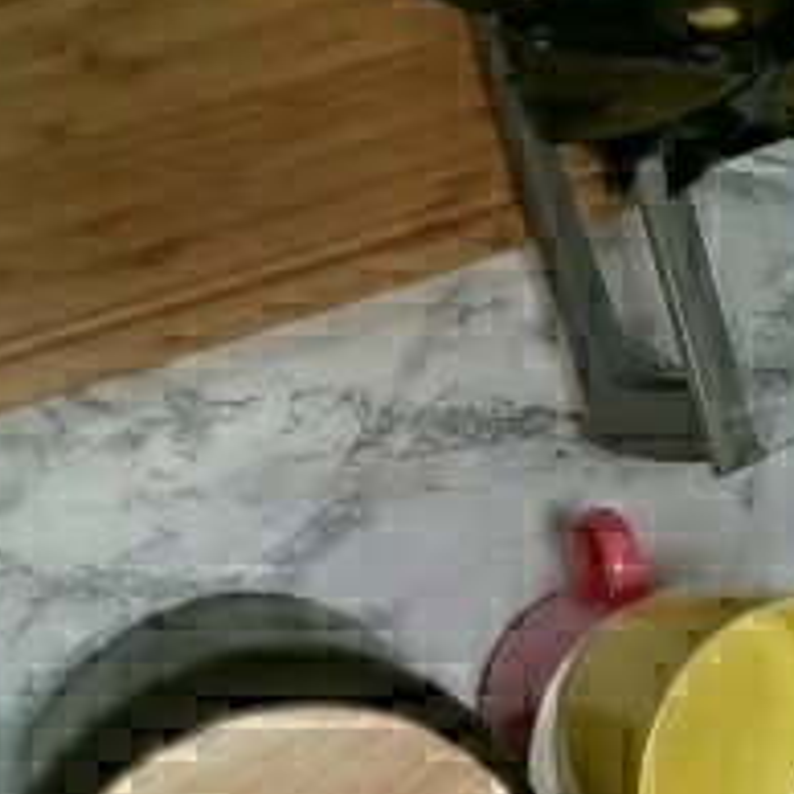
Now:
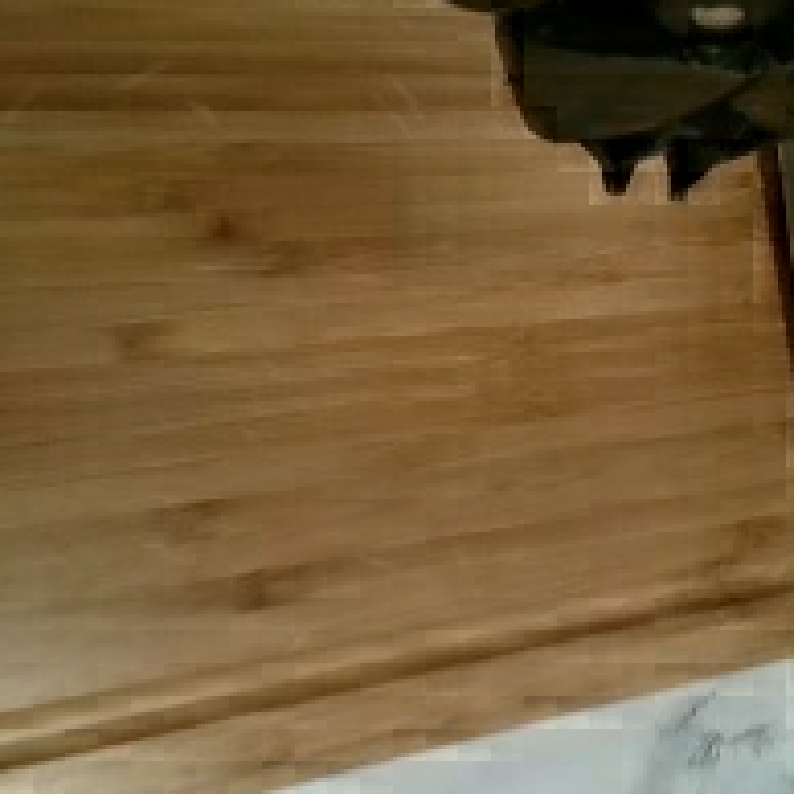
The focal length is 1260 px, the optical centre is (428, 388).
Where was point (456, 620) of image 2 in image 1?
[271, 256]
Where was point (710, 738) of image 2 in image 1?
[463, 309]
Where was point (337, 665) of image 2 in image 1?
[204, 289]
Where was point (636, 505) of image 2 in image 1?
[378, 176]
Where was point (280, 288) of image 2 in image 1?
[137, 87]
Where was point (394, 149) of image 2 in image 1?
out of view
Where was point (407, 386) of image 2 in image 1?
[222, 130]
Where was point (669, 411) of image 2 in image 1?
[395, 116]
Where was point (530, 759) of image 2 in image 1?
[343, 331]
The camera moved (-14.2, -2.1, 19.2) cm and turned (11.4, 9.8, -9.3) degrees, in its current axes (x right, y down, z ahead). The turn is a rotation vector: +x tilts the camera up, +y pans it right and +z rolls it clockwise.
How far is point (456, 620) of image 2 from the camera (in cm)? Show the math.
Match in image 1: (271, 256)
Lens distortion: small
Corrected for the turn = (271, 256) rotated by (-11.4, -9.8, 9.3) degrees = (50, 464)
Shift in x = 50 − 456 = -406 px
Pixels from centre = 50 − 428 = -378 px
Depth = (focal length × move right − pixels from centre × move ahead) ÷ shift = (1260 × (-14.2) − (-378) × 19.2) ÷ (-406) = (-17892 − (-7257.6)) ÷ (-406) = -10634.4 ÷ (-406) = 26.2 cm
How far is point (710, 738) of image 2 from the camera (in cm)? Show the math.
Match in image 1: (463, 309)
Lens distortion: small
Corrected for the turn = (463, 309) rotated by (-11.4, -9.8, 9.3) degrees = (238, 550)
Shift in x = 238 − 710 = -472 px
Pixels from centre = 238 − 428 = -190 px
Depth = (focal length × move right − pixels from centre × move ahead) ÷ shift = (1260 × (-14.2) − (-190) × 19.2) ÷ (-472) = (-17892 − (-3648)) ÷ (-472) = -14244 ÷ (-472) = 30.2 cm
